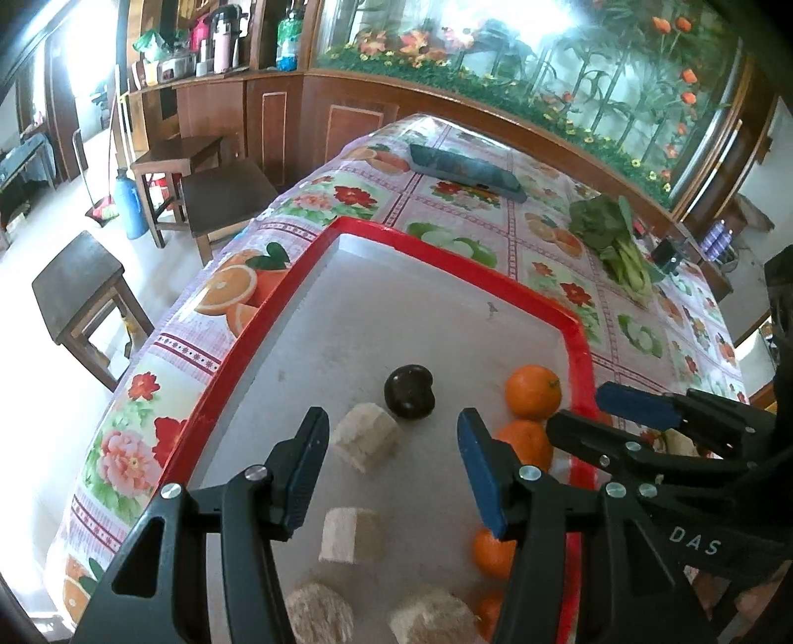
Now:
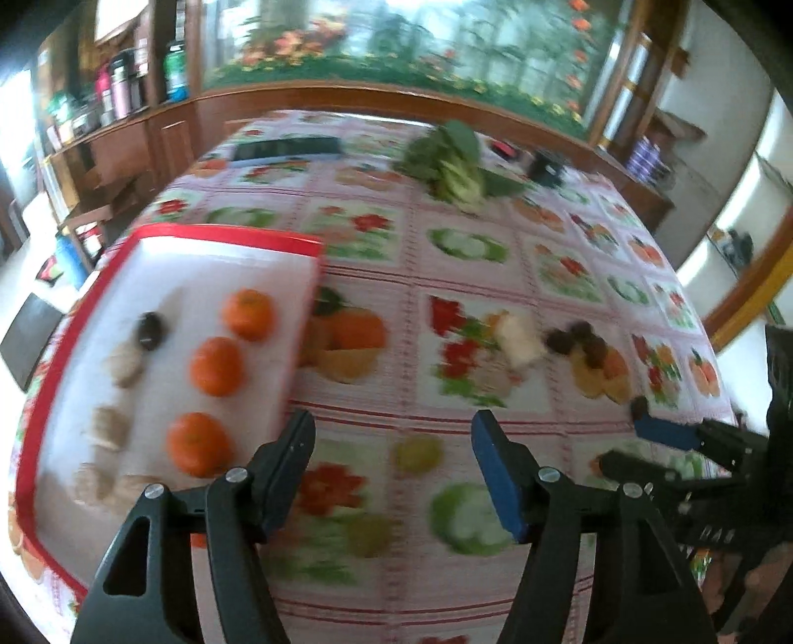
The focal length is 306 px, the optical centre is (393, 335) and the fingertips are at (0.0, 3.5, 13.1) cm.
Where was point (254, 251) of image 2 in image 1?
[505, 306]
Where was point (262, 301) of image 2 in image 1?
[557, 386]
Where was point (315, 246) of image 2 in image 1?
[575, 325]
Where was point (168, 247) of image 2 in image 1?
[376, 256]
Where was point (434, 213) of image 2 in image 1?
[615, 295]
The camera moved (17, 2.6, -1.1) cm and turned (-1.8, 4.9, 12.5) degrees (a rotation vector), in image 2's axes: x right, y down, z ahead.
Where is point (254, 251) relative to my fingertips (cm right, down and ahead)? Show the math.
In image 1: (505, 306)
Lens distortion: too large to triangulate
Estimated depth ≈ 23.0 cm
Right of the camera ≈ -11.6 cm
Down from the camera ≈ -6.9 cm
Offset = (right, down, depth) - fingertips = (-11.6, -6.9, 23.0) - (0.0, 3.5, 13.1) = (-11.6, -10.4, 9.9) cm
Is that point where the fingertips would close? no
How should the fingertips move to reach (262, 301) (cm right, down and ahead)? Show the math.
In image 1: (557, 386)
Lens distortion: too large to triangulate
Estimated depth ≈ 18.1 cm
Right of the camera ≈ -8.3 cm
Down from the camera ≈ -2.1 cm
Offset = (right, down, depth) - fingertips = (-8.3, -2.1, 18.1) - (0.0, 3.5, 13.1) = (-8.3, -5.6, 5.0) cm
Is that point where the fingertips would close? no
